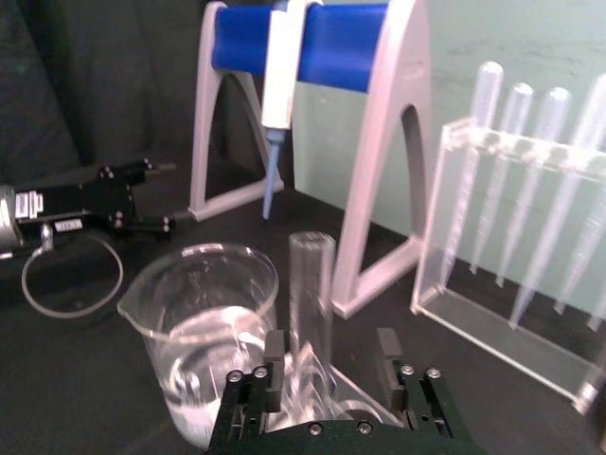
> Which lies at a shorter distance from the camera: the point at (263,284) or the point at (145,136)?
(a) the point at (145,136)
(b) the point at (263,284)
b
> Which one is closer to the lens, the point at (404,75) or the point at (383,305), in this image?
(a) the point at (383,305)
(b) the point at (404,75)
b
> Is the point at (417,71) or the point at (93,222) the nearer one?
(a) the point at (93,222)
(b) the point at (417,71)
b
> Give me the depth of the point at (134,277).
(a) 81.3cm
(b) 44.1cm
b
> Any idea how far the point at (134,277) is from the point at (383,305)?
(a) 60.8cm
(b) 29.0cm
b
> So how far is the point at (263,284) from the point at (93,222)?
(a) 14.0cm
(b) 19.9cm
b
